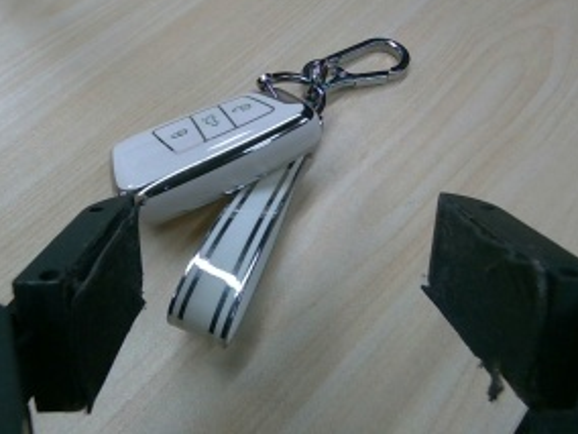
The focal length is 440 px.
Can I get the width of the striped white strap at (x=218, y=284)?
I'd put it at 17 millimeters.
